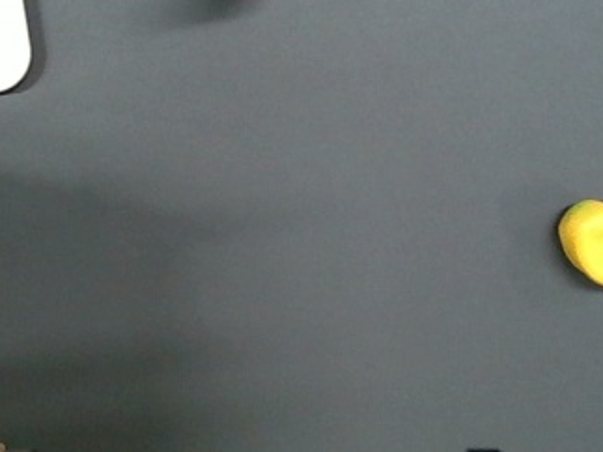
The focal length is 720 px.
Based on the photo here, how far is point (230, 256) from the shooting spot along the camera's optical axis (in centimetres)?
63.9

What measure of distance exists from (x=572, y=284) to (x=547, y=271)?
26 millimetres

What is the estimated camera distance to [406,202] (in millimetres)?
632

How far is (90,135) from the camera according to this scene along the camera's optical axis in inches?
24.43

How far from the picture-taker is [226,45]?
609 millimetres

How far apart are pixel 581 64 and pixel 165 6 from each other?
357 mm

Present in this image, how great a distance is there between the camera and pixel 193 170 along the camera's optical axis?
62.6 cm

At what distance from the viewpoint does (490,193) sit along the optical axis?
2.072 feet

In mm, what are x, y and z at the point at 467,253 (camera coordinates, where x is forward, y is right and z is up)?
(641, 147, -24)

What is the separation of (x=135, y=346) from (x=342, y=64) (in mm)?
312

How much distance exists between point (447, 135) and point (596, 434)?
12.32 inches

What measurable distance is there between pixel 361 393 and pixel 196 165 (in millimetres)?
255

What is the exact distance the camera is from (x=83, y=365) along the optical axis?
656mm

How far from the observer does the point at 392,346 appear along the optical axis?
0.655 metres

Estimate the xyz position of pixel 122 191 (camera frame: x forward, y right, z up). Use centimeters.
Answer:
(62.9, -15.7, 3.0)

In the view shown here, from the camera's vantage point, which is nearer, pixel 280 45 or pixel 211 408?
pixel 280 45

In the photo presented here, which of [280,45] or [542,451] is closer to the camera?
[280,45]

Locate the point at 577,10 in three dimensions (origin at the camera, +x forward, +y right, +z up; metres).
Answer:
(0.606, 0.233, 0.182)

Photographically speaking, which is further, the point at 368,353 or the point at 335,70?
the point at 368,353

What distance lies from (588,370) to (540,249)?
124mm

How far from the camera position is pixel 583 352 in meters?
0.657
